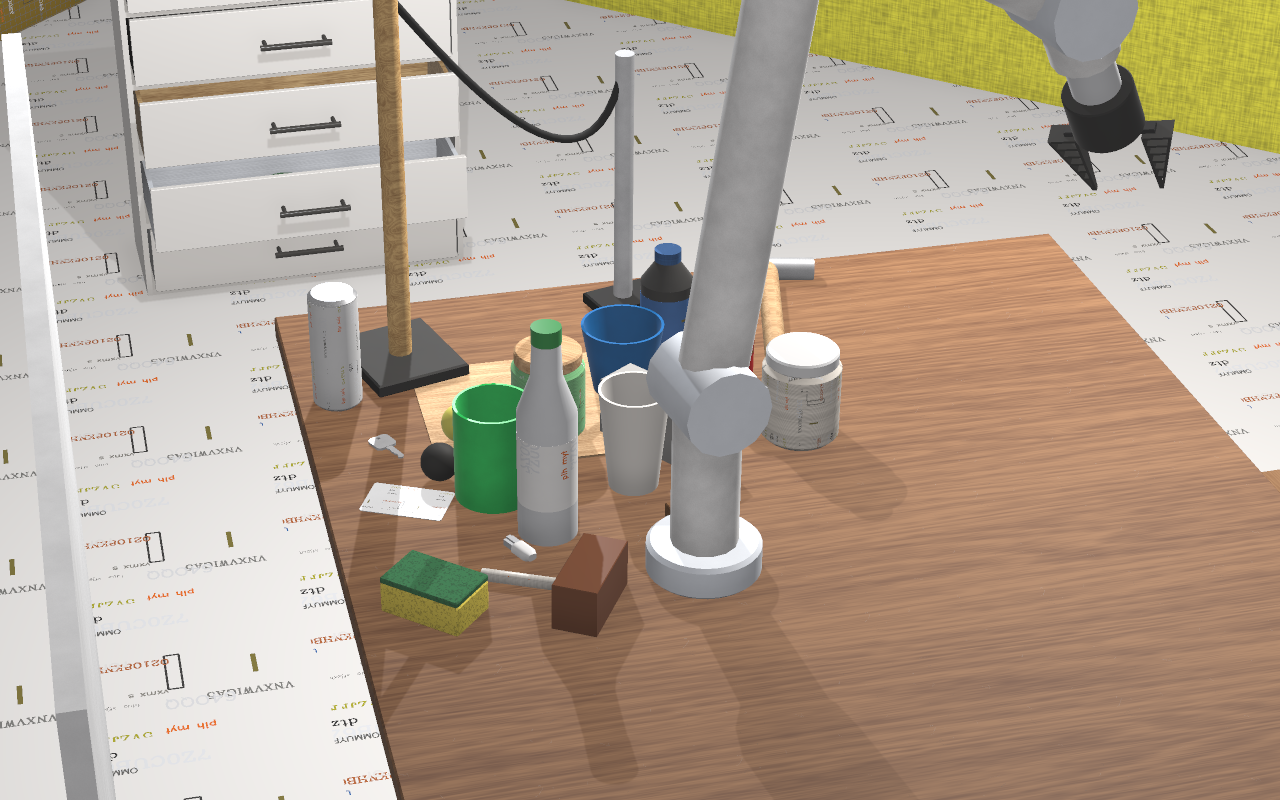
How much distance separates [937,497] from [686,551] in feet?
1.009

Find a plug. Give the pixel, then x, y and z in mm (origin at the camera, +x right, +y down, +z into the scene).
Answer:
(520, 548), at (-117, 145, 2388)

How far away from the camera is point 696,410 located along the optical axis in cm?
222.7

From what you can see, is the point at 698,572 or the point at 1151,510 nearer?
the point at 698,572

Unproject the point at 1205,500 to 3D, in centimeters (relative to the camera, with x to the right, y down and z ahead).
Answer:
(57.8, 10.3, 249.9)

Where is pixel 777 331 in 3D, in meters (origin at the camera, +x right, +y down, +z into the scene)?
(0.155, -0.077, 2.747)

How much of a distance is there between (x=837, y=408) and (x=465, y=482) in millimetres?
406

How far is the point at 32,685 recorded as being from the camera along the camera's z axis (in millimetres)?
3518

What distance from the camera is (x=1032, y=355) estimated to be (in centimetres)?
275.8

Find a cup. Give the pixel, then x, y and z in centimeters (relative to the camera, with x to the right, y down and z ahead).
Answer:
(631, 433), at (-0.9, 3.4, 244.7)

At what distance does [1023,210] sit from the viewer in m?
4.910

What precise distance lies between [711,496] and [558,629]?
0.190 m

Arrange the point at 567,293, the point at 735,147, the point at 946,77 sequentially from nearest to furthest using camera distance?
the point at 735,147, the point at 567,293, the point at 946,77

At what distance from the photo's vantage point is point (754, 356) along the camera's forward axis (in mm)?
2749

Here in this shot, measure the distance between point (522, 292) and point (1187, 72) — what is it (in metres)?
2.706

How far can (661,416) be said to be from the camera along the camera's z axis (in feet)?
8.042

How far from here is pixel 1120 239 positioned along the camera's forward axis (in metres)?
4.802

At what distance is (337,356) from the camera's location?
2596 millimetres

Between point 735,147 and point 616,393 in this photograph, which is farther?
point 616,393
